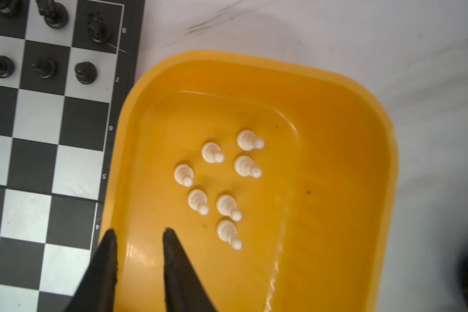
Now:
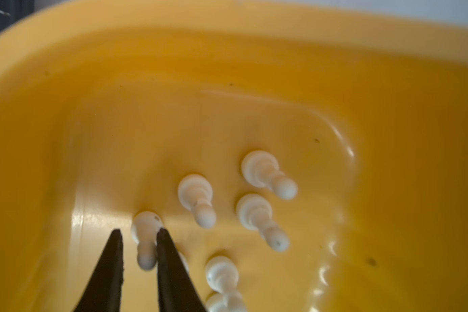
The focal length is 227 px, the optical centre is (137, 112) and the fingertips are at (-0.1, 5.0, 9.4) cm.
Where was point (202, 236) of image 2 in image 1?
[215, 181]
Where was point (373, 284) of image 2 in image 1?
[311, 205]
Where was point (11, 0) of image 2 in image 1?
[130, 47]
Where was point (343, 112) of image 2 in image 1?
[290, 109]
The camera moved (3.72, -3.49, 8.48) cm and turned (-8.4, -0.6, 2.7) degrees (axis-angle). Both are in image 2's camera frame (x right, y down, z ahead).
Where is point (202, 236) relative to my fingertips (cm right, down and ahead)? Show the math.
Match in image 1: (215, 181)
Lens distortion: small
Corrected for the turn = (215, 181) rotated by (8.4, 0.6, -2.7) degrees = (217, 143)
Disparity in y = 143 - 236 = -93 px
Pixels from centre = 143 - 112 = 31 px
Depth = (focal length * move down - pixels from centre * move ahead) / disparity = (227 * (-3.49) - 31 * 8.48) / (-93) = (-792.23 - 262.88) / (-93) = -1055.11 / (-93) = 11.3 cm
Right of the camera ≈ 3.3 cm
Down from the camera ≈ 5.7 cm
Offset = (right, down, depth) - fingertips = (3.3, 5.7, 11.3) - (-0.1, 5.0, 9.4) = (3.4, 0.7, 1.9) cm
Would the fingertips close on that exact spot? maybe
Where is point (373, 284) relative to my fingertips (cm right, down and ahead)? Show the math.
Match in image 1: (311, 205)
Lens distortion: small
Corrected for the turn = (311, 205) rotated by (8.4, 0.6, -2.7) degrees = (310, 161)
Disparity in y = 161 - 284 = -123 px
Pixels from centre = 161 - 112 = 49 px
Depth = (focal length * move down - pixels from centre * move ahead) / disparity = (227 * (-3.49) - 49 * 8.48) / (-123) = (-792.23 - 415.52) / (-123) = -1207.75 / (-123) = 9.8 cm
Right of the camera ≈ 10.2 cm
Down from the camera ≈ 7.0 cm
Offset = (right, down, depth) - fingertips = (10.2, 7.0, 9.8) - (-0.1, 5.0, 9.4) = (10.3, 2.0, 0.4) cm
Would the fingertips close on that exact spot? no
